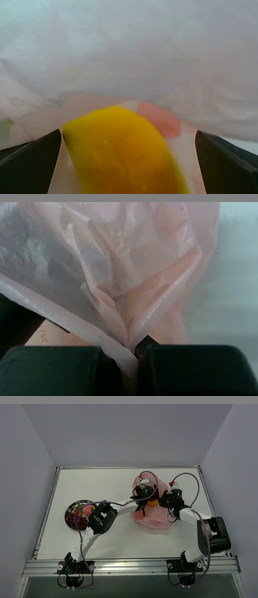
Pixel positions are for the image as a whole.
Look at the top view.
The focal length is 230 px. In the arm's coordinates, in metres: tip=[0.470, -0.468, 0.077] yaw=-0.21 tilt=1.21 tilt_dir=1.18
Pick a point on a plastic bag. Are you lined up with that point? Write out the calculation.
Plastic bag: at (139, 38)
Going straight down, the gripper lands at: (127, 129)
Error right in the picture ≈ 0.022 m
Error up in the picture ≈ 0.090 m
Picture right, in the arm's axes = (cos(yaw), sin(yaw)) = (cos(-0.21), sin(-0.21)) = (0.978, -0.208)
Picture up, in the arm's axes = (-sin(yaw), cos(yaw)) = (0.208, 0.978)
Move = error right * picture right + error up * picture up = 0.022 * (0.978, -0.208) + 0.090 * (0.208, 0.978) = (0.040, 0.083) m
Goal = tip + move = (0.470, -0.468) + (0.040, 0.083) = (0.510, -0.385) m
Distance to move = sqrt(0.040^2 + 0.083^2) = 0.092 m
Lined up (within 0.02 m)? 0.092 >= 0.02, so no
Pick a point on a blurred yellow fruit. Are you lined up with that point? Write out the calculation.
Blurred yellow fruit: at (130, 180)
Going straight down, the gripper lands at: (127, 129)
Error right in the picture ≈ -0.004 m
Error up in the picture ≈ -0.030 m
Picture right, in the arm's axes = (cos(yaw), sin(yaw)) = (cos(-0.21), sin(-0.21)) = (0.978, -0.208)
Picture up, in the arm's axes = (-sin(yaw), cos(yaw)) = (0.208, 0.978)
Move = error right * picture right + error up * picture up = -0.004 * (0.978, -0.208) + (-0.030) * (0.208, 0.978) = (-0.010, -0.029) m
Goal = tip + move = (0.470, -0.468) + (-0.010, -0.029) = (0.460, -0.497) m
Distance to move = sqrt((-0.010)^2 + (-0.029)^2) = 0.031 m
Lined up (within 0.02 m)? 0.031 >= 0.02, so no
